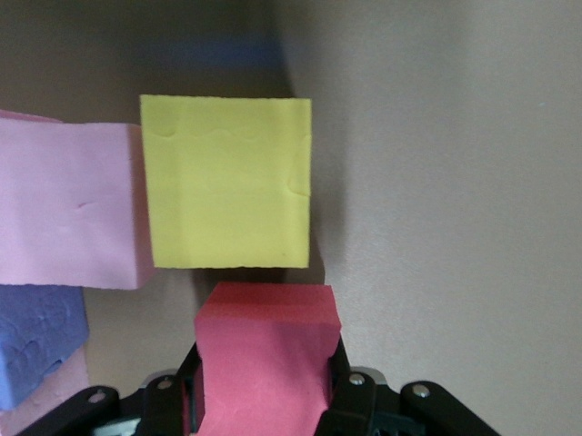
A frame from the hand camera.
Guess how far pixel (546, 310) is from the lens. 203mm
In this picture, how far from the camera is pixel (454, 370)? 210mm
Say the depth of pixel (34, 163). 126mm
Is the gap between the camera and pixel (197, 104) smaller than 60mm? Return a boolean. false
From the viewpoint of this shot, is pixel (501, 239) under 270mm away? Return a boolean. true
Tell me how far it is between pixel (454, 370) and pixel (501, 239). 83mm
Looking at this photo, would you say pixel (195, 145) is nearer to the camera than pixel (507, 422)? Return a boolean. true
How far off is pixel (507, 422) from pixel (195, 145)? 246mm
